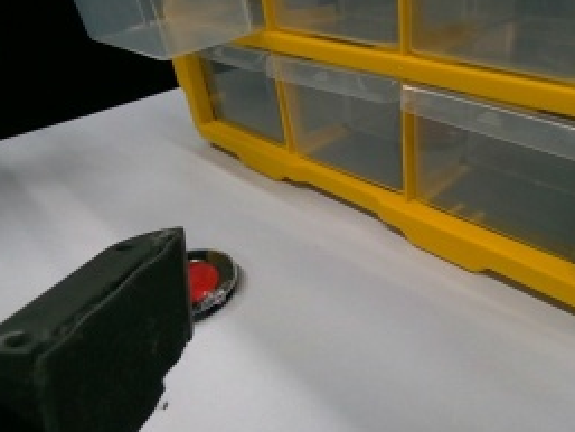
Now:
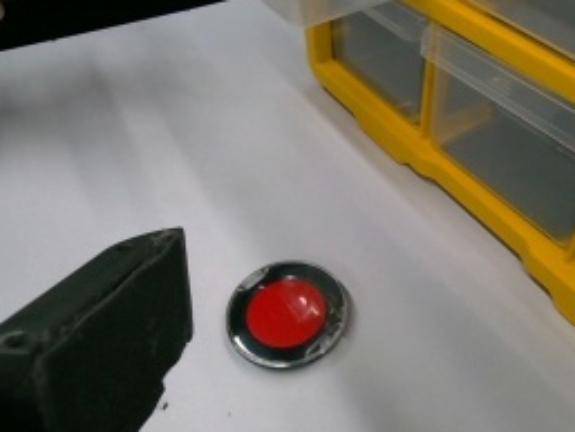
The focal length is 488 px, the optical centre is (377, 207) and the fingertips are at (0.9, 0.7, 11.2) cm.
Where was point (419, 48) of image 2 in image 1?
[266, 72]
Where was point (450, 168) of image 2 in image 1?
[315, 167]
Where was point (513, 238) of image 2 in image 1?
[367, 199]
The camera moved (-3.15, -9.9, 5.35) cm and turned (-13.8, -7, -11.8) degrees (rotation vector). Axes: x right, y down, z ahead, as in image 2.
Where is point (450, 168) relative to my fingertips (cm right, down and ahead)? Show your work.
Same point in image 1: (315, 167)
Lens distortion: small
Without the rotation = (315, 167) rotated by (13.8, 7, 11.8) degrees = (396, 39)
Shift in y = 39 - 168 = -129 px
Pixels from centre = 39 - 207 = -168 px
Depth = (focal length · move down - pixels from centre · move ahead) / shift = (488 · (-9.9) - (-168) · 5.35) / (-129) = (-4831.2 - (-898.8)) / (-129) = -3932.4 / (-129) = 30.5 cm
Right of the camera = (x - centre x) · depth / focal length = (450 - 377) · 30.5 / 488 = 4.6 cm
Down from the camera = (y - centre y) · depth / focal length = (168 - 207) · 30.5 / 488 = -2.4 cm
Offset = (right, down, depth) - fingertips = (4.6, -2.4, 30.5) - (0.9, 0.7, 11.2) = (3.7, -3.1, 19.3) cm
If I closed now, would that point be between the fingertips? no
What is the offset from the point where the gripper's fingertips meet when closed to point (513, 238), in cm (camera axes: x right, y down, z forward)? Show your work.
Same point in image 1: (367, 199)
Lens distortion: small
Without the rotation = (367, 199) rotated by (13.8, 7, 11.8) degrees = (442, 83)
Shift in y = 83 - 238 = -155 px
Pixels from centre = 83 - 207 = -124 px
Depth = (focal length · move down - pixels from centre · move ahead) / shift = (488 · (-9.9) - (-124) · 5.35) / (-155) = (-4831.2 - (-663.4)) / (-155) = -4167.8 / (-155) = 26.9 cm
Right of the camera = (x - centre x) · depth / focal length = (513 - 377) · 26.9 / 488 = 7.5 cm
Down from the camera = (y - centre y) · depth / focal length = (238 - 207) · 26.9 / 488 = 1.7 cm
Offset = (right, down, depth) - fingertips = (7.5, 1.7, 26.9) - (0.9, 0.7, 11.2) = (6.6, 1.0, 15.7) cm
If I closed now, would that point be between the fingertips? no
